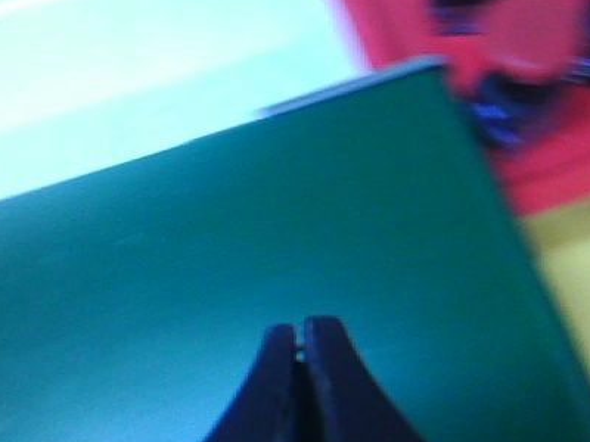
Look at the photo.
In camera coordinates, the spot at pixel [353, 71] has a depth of 37.1 cm.
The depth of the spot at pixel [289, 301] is 26.1 cm.
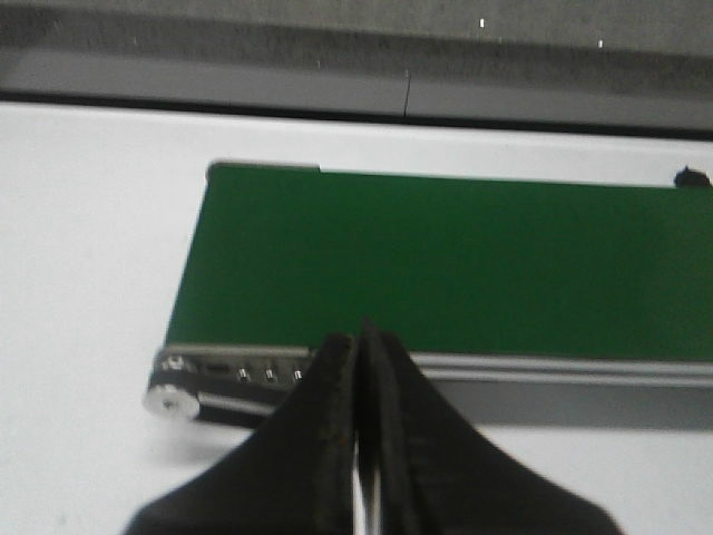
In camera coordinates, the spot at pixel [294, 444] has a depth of 7.5 cm.
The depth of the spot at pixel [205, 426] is 32.8 cm.
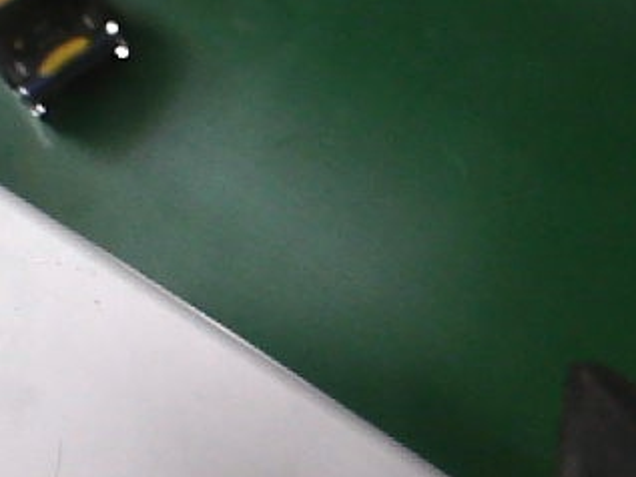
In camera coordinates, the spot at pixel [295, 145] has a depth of 24.7 cm.
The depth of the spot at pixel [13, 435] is 30.2 cm.
